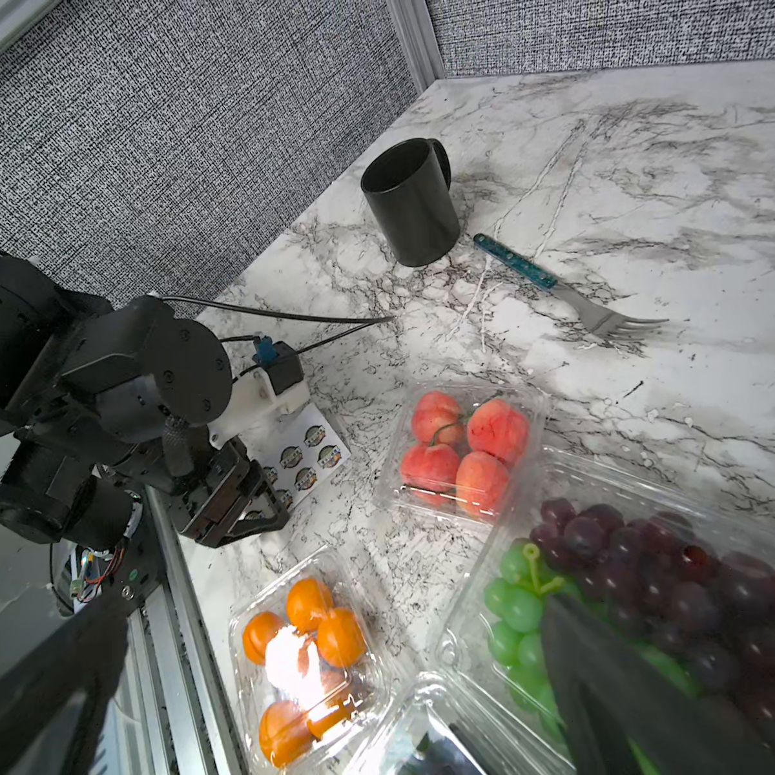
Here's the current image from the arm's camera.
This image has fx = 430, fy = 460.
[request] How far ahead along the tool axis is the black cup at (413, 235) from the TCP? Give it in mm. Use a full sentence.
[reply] Ignoring sideways offset, the black cup at (413, 235) is ahead of the fingertips along the gripper's axis by 422 millimetres.
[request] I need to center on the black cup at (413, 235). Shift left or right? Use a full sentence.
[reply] The black cup at (413, 235) is positioned to the gripper's right.
